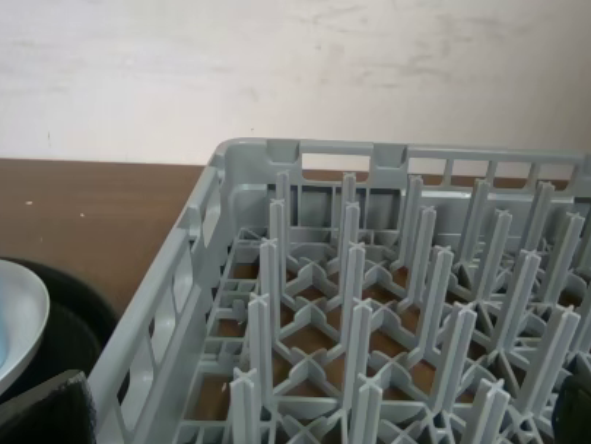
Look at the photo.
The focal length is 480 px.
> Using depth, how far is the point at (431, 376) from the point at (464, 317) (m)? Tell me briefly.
The point at (431, 376) and the point at (464, 317) sit about 0.078 meters from each other.
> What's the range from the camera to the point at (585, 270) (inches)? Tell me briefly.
The camera sees the point at (585, 270) at a depth of 15.9 inches.
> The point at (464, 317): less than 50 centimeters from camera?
yes
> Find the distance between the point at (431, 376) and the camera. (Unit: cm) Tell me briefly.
The depth of the point at (431, 376) is 30.8 centimeters.
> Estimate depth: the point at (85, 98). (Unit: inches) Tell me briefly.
The point at (85, 98) lies at roughly 23.7 inches from the camera.
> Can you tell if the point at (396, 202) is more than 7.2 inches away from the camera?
yes
